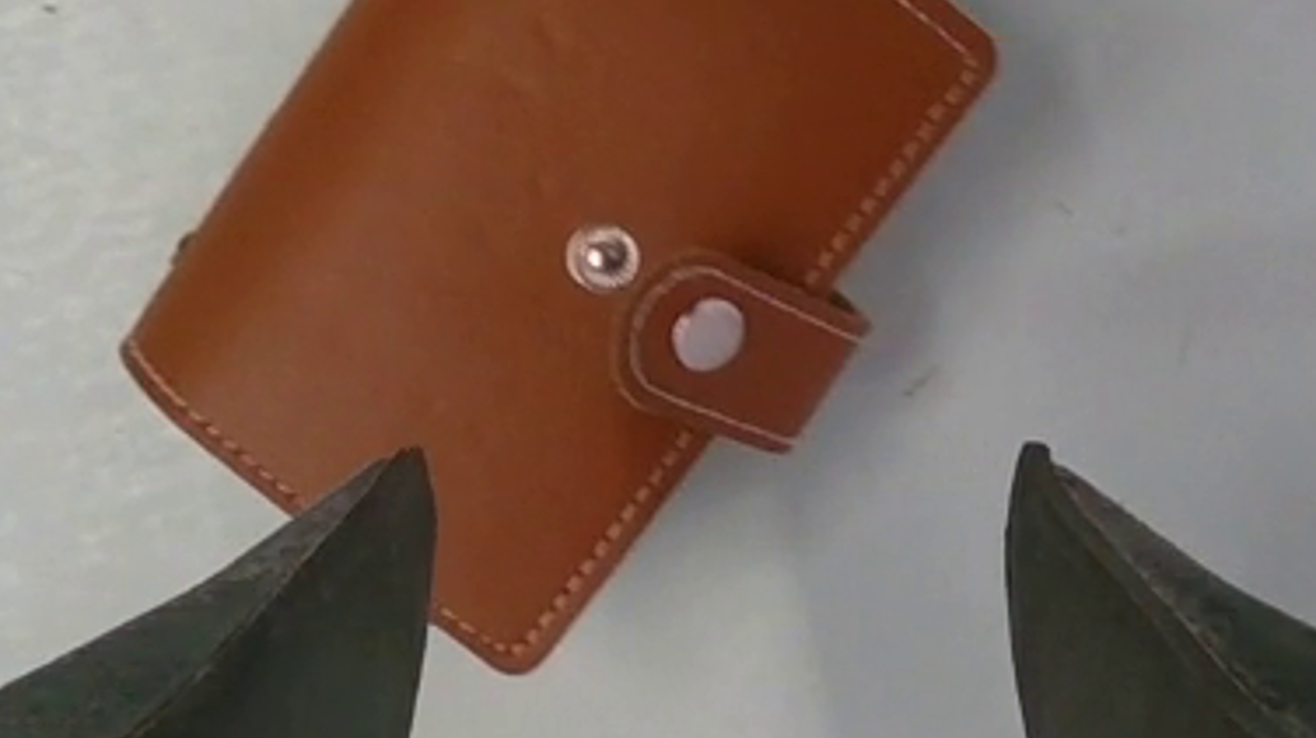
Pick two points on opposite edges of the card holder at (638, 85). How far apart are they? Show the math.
Real span: about 7.9 cm
Edge pixels: (327, 47), (822, 395)
Apparent span = sqrt((822 - 327)^2 + (395 - 47)^2) = 605 px
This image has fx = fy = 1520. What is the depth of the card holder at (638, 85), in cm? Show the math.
Distance from the camera = focal length * real span / apparent span = 1520 * 7.9 / 605 = 19.8 cm
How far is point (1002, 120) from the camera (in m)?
0.223
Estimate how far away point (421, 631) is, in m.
0.141
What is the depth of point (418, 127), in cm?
19.4
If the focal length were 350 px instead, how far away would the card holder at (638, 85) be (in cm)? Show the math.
Distance from the camera = focal length * real span / apparent span = 350 * 7.9 / 605 = 4.6 cm
